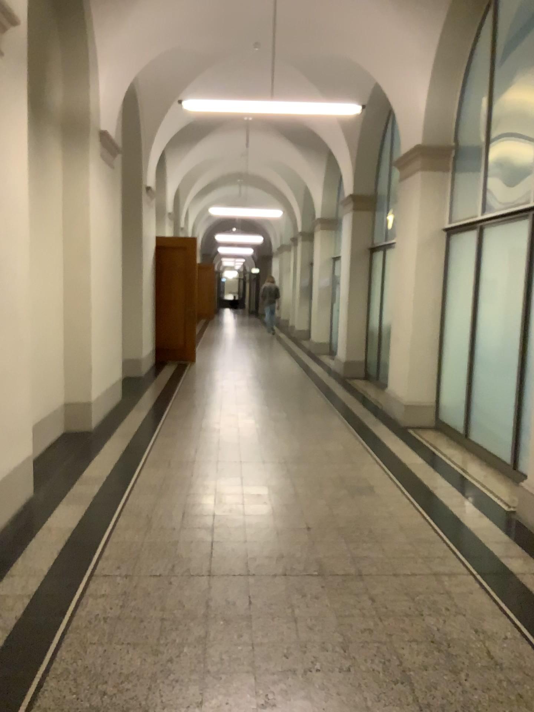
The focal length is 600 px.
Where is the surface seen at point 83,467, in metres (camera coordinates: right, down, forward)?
(-1.46, 0.89, 4.72)

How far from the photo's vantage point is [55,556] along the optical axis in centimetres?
327

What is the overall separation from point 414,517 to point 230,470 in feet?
5.04

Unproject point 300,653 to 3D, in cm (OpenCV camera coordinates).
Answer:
(13, 125, 249)

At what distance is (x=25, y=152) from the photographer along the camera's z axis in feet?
12.2

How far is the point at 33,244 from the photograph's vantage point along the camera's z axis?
16.0 feet

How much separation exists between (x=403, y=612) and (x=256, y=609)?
69cm

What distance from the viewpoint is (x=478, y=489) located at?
455 centimetres

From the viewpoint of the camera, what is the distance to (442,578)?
3.15 m

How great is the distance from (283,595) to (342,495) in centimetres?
149

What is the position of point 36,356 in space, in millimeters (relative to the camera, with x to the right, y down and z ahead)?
(-1728, 16, 4461)

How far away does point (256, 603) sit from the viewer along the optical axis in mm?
2854

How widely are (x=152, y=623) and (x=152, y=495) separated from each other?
5.23 feet

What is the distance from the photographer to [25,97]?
3.72m

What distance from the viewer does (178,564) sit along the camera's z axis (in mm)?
3223

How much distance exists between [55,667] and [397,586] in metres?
1.65

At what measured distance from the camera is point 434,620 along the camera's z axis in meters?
2.76
